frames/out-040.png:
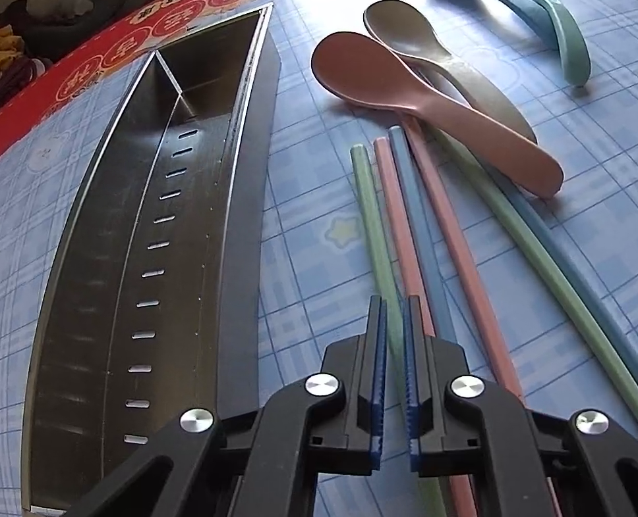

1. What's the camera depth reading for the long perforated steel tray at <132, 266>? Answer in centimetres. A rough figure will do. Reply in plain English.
The long perforated steel tray at <132, 266> lies at roughly 20 cm from the camera.
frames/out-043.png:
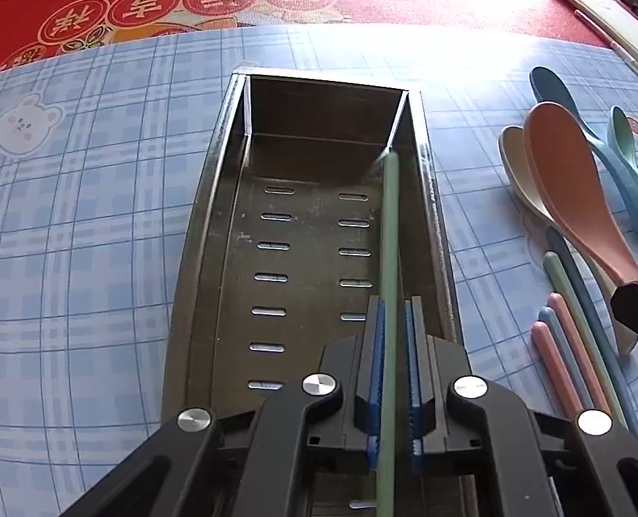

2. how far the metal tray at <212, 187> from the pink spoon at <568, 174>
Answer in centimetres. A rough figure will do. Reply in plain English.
Measured in 3D, the distance from the metal tray at <212, 187> to the pink spoon at <568, 174> is 14 cm.
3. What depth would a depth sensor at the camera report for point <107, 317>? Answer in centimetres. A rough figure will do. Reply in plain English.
From the look of it, point <107, 317> is 16 cm from the camera.
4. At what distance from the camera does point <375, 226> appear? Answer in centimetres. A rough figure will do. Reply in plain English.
Point <375, 226> has a depth from the camera of 20 cm.
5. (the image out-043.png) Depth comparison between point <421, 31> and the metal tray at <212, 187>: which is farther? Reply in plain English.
Between point <421, 31> and the metal tray at <212, 187>, the more distant from the lens is point <421, 31>.
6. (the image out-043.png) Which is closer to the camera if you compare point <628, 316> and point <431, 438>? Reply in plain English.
Comparing point <628, 316> and point <431, 438>, the smaller distance from the camera belongs to point <431, 438>.
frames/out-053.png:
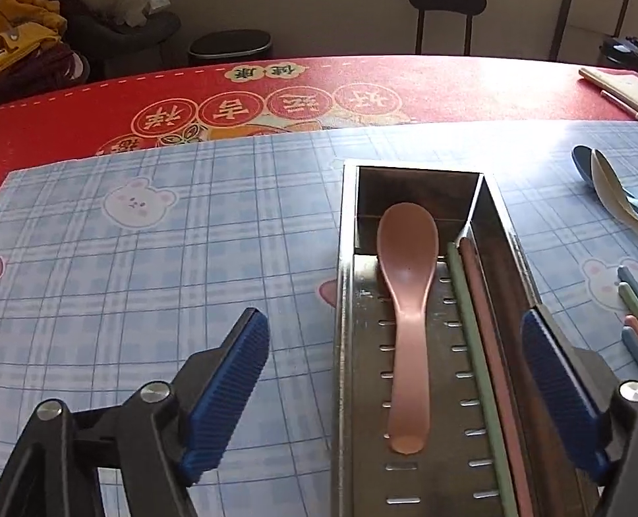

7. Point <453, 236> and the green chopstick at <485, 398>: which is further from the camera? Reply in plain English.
Between point <453, 236> and the green chopstick at <485, 398>, the greater distance from the camera belongs to point <453, 236>.
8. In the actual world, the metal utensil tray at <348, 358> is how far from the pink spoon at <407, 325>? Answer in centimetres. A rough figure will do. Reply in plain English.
A straight line from the metal utensil tray at <348, 358> to the pink spoon at <407, 325> would be 5 cm long.
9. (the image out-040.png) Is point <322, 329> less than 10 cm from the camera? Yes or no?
no
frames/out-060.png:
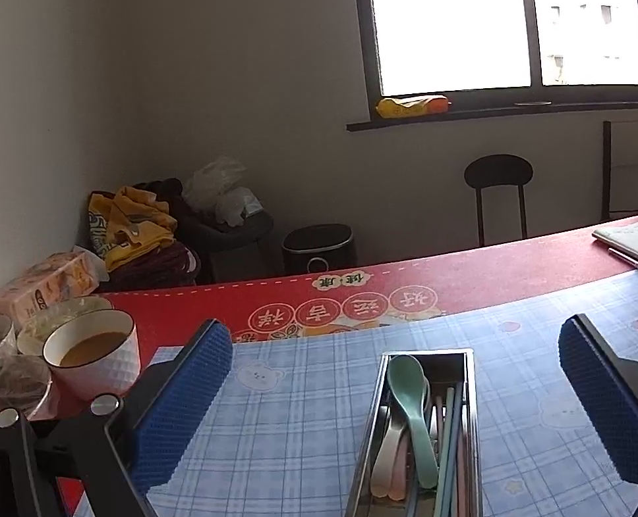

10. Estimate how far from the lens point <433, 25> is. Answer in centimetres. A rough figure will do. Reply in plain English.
Point <433, 25> is at a depth of 131 cm.
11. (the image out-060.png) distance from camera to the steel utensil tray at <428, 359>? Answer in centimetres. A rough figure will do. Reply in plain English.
In camera coordinates, the steel utensil tray at <428, 359> has a depth of 41 cm.
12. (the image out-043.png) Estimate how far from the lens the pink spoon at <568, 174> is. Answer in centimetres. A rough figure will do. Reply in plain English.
Relative to the camera, the pink spoon at <568, 174> sits at a depth of 14 cm.
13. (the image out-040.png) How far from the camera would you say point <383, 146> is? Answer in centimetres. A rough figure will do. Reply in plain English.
The camera is separated from point <383, 146> by 18 cm.
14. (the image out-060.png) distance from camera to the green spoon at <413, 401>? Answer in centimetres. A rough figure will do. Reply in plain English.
The range from the camera to the green spoon at <413, 401> is 36 cm.
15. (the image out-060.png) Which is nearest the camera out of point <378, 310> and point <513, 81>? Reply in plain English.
Point <378, 310> and point <513, 81> differ in depth, and the closer of them is point <378, 310>.
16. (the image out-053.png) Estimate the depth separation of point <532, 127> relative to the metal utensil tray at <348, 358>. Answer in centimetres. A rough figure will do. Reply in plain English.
Compared with the metal utensil tray at <348, 358>, point <532, 127> is farther from the lens by 21 cm.
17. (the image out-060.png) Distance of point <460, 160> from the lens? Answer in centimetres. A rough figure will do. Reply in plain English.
Point <460, 160> has a depth from the camera of 135 cm.
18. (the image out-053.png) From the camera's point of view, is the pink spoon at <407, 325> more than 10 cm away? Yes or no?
yes
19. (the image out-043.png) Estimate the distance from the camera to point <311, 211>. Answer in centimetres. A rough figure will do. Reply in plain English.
From the look of it, point <311, 211> is 20 cm from the camera.
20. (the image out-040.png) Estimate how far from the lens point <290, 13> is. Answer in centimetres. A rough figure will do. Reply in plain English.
The range from the camera to point <290, 13> is 29 cm.
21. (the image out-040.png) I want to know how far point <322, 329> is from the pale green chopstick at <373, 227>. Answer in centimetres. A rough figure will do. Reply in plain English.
Point <322, 329> and the pale green chopstick at <373, 227> are 4 cm apart.
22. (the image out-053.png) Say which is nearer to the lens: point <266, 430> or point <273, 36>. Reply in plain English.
Checking point <266, 430> against point <273, 36>, the one with less depth is point <266, 430>.
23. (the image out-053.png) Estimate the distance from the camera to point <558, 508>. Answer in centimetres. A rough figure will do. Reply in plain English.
Looking through the camera, point <558, 508> is about 12 cm away.
